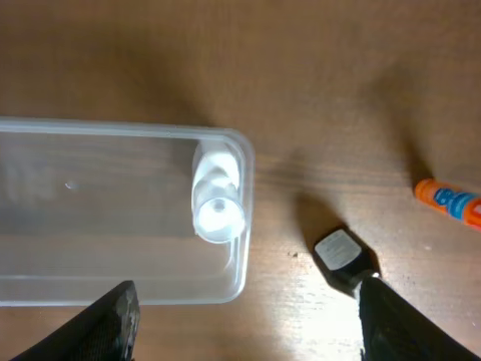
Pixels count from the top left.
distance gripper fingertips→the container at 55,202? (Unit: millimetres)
From the end effector fingertips to the container at 55,202 it is 291 mm.
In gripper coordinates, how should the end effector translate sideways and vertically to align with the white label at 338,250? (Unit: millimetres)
The sideways and vertical offset from the gripper's axis to the white label at 338,250 is 98 mm right and 124 mm down.
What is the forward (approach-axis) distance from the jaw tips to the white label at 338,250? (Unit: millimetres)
Along the gripper's pointing direction, the white label at 338,250 lies ahead of the fingertips by 190 mm.
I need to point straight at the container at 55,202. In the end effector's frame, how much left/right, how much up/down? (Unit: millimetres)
Aligning the claw with the container at 55,202 in the gripper frame takes 182 mm left and 83 mm down.
